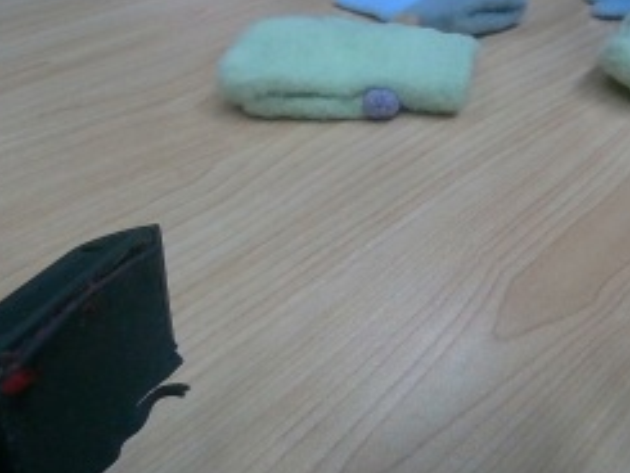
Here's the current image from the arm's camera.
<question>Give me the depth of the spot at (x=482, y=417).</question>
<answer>13.3 cm</answer>
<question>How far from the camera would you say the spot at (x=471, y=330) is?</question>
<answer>15.3 cm</answer>
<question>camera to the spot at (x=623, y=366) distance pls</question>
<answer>13.9 cm</answer>
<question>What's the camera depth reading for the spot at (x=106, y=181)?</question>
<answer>22.6 cm</answer>
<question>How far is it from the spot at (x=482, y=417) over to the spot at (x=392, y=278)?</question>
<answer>5.2 cm</answer>
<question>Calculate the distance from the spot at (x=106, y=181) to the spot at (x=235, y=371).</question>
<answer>11.0 cm</answer>
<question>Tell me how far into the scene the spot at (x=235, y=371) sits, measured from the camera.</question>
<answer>15.2 cm</answer>
